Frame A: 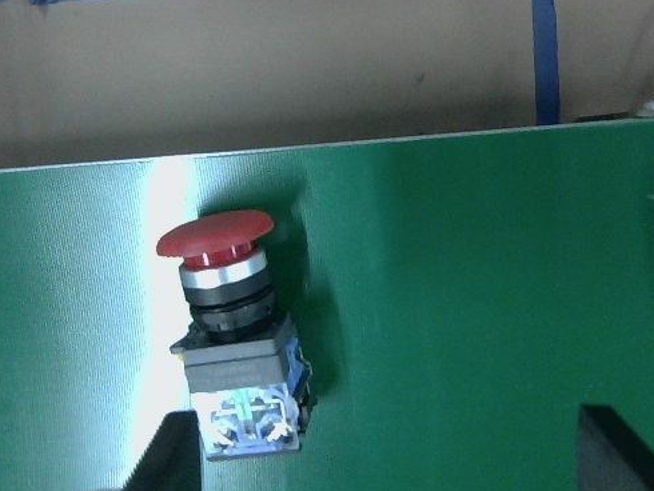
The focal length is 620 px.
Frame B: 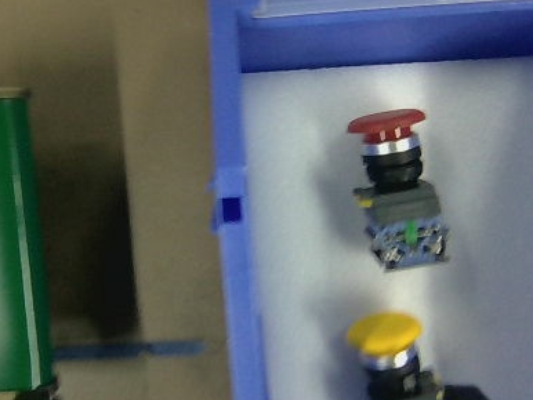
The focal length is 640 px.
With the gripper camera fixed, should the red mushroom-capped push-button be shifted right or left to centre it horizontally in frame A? Right.
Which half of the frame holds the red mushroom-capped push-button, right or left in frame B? Right.
